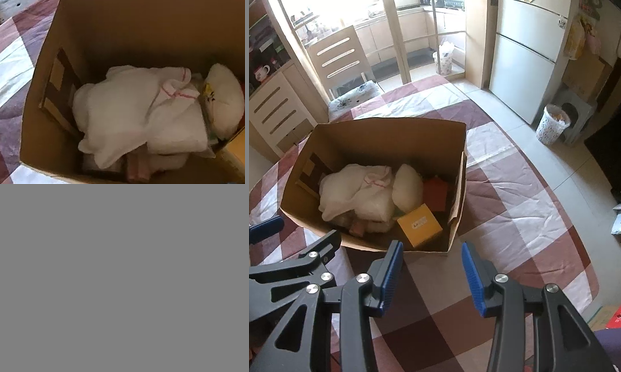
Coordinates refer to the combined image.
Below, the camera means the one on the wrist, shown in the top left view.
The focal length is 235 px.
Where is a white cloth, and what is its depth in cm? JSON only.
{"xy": [144, 112], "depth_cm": 20.4}
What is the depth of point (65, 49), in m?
0.181
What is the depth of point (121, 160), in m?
0.241
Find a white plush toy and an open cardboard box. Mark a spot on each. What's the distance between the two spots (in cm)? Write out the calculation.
White plush toy: pixel (227, 101), depth ≈ 20.4 cm
Open cardboard box: pixel (147, 28), depth ≈ 20.0 cm
Offset in the image plane ≈ 9.8 cm
Depth offset = 20.4 − 20.0 = 0.4 cm
Total distance = √(offset in the image plane² + depth offset²) = √(9.8² + 0.4²) = 9.8 cm
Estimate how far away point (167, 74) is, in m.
0.223
